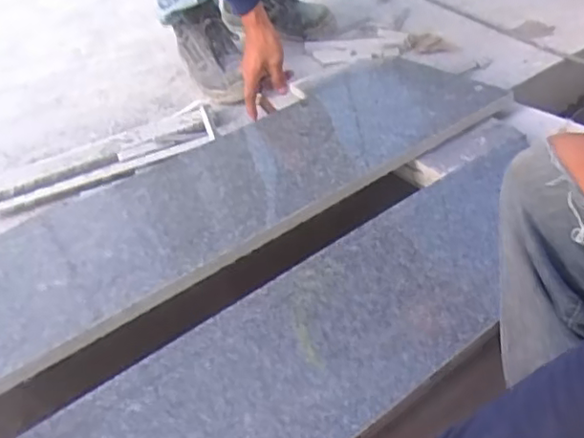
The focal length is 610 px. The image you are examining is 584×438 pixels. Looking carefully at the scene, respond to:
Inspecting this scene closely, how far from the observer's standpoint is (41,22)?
172.7cm

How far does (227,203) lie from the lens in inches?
32.48

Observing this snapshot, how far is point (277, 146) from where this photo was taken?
919mm

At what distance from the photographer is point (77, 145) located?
1.163 m

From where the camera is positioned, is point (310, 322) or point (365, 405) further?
point (310, 322)

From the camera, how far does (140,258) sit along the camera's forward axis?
2.534 feet

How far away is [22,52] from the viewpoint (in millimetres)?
1605

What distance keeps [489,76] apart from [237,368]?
0.796 metres

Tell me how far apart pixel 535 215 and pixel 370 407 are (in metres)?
0.223

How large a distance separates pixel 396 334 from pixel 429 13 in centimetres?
100.5

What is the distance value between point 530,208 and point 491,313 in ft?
0.537

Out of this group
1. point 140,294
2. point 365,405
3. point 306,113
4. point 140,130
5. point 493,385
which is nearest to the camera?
point 365,405

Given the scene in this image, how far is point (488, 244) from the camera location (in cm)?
66.1

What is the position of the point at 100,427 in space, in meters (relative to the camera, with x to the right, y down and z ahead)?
(-0.165, 0.185, 0.605)

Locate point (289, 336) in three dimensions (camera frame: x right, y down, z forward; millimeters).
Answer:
(0, 116, 628)

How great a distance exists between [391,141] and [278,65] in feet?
0.863

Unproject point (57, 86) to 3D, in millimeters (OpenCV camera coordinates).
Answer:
(-489, -287, 1415)

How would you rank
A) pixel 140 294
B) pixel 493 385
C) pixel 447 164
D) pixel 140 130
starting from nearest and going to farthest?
1. pixel 493 385
2. pixel 140 294
3. pixel 447 164
4. pixel 140 130

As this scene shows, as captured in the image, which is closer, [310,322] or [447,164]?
[310,322]

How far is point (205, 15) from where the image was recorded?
1.206 m

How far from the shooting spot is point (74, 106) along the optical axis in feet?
4.309

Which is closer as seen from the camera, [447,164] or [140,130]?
[447,164]

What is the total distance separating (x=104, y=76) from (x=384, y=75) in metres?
0.690
